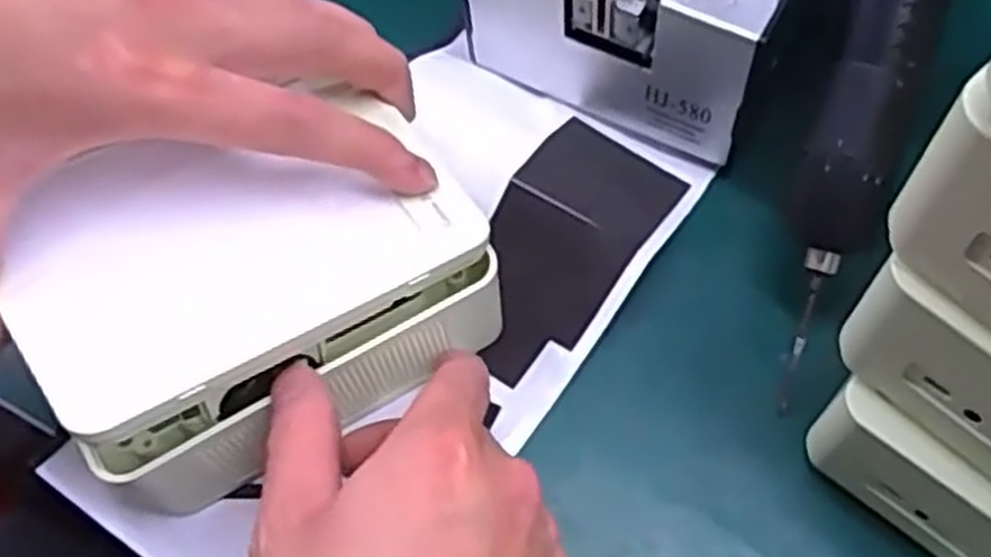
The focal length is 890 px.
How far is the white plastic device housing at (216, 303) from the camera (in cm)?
28.8
